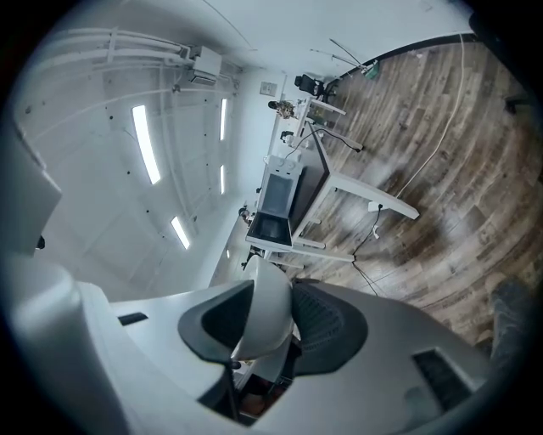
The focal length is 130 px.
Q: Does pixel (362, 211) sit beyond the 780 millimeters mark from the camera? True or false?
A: True.
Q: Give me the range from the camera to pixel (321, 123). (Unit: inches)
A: 103.5 inches.
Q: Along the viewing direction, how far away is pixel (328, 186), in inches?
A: 21.0 inches.
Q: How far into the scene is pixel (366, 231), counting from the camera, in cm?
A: 103.9 centimeters.
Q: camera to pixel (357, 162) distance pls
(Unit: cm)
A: 136.3 centimeters.
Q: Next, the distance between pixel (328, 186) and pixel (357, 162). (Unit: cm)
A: 127.5 centimeters.
